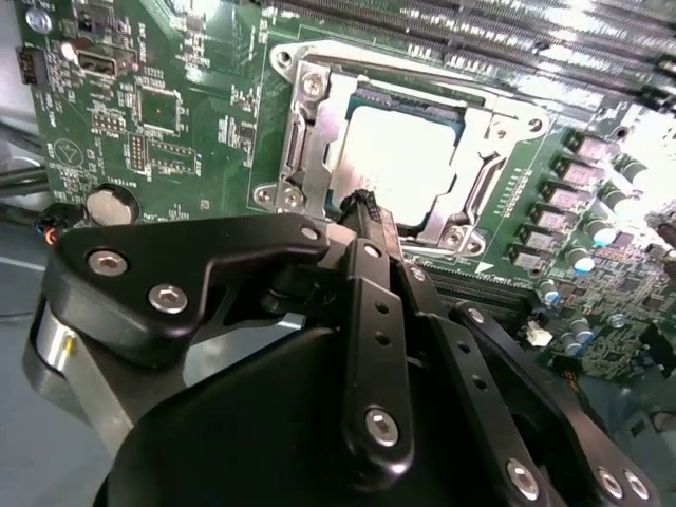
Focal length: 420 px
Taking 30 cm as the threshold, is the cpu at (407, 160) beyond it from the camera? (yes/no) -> no
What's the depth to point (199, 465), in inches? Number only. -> 2.1
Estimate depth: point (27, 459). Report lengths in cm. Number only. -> 13.9
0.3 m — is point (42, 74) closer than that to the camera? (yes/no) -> yes
